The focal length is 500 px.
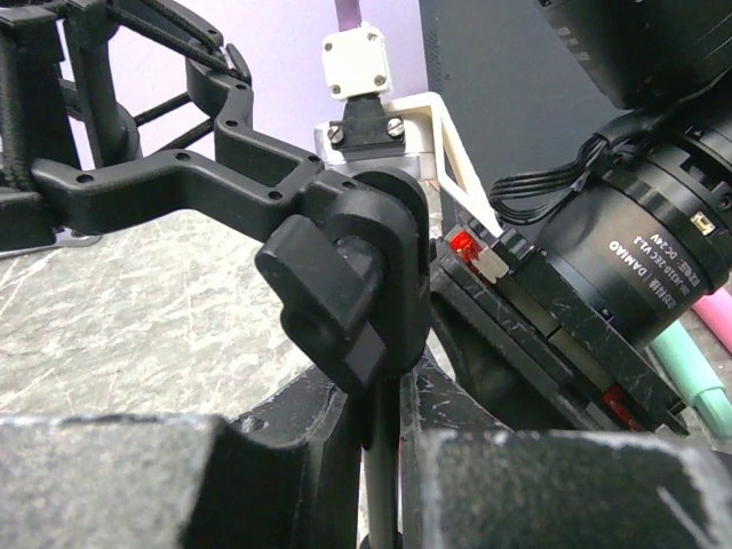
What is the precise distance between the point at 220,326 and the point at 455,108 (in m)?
0.31

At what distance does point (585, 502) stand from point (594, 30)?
146mm

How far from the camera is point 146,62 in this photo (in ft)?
1.78

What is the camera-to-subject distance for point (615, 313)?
143 mm

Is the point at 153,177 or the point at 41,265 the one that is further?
the point at 41,265

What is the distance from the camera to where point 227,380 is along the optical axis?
0.44 m

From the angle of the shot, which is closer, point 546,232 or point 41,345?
point 546,232

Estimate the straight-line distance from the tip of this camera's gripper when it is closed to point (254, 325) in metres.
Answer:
0.36

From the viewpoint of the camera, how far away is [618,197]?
0.15 meters

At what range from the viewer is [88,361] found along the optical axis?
0.46 metres

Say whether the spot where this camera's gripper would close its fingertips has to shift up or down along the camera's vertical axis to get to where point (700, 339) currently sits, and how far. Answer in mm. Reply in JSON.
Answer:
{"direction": "down", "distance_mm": 45}

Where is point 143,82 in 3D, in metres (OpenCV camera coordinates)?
(-0.238, -0.207, 0.552)

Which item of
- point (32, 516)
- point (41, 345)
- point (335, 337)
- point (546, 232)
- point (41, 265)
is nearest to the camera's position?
point (32, 516)

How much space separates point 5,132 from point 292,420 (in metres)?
0.07

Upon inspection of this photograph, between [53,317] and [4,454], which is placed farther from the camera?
[53,317]

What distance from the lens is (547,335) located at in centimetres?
13.9

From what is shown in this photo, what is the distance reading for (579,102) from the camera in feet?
1.65

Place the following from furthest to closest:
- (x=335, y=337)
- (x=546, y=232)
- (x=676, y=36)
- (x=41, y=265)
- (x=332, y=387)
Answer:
(x=41, y=265), (x=546, y=232), (x=676, y=36), (x=332, y=387), (x=335, y=337)

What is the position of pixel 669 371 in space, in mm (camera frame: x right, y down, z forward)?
(266, 85, 409)

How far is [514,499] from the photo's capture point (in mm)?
30

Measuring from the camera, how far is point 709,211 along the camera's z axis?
138mm

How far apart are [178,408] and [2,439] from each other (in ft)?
1.38

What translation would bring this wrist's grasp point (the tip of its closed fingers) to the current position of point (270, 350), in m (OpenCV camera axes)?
(-0.094, 0.052, 0.317)

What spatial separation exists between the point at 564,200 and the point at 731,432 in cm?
32.8

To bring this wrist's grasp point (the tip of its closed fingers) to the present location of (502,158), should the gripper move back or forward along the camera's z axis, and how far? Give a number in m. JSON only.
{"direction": "forward", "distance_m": 0.350}

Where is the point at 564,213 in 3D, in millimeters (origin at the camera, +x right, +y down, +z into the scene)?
(66, -20, 160)

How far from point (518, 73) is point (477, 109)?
2.21 inches
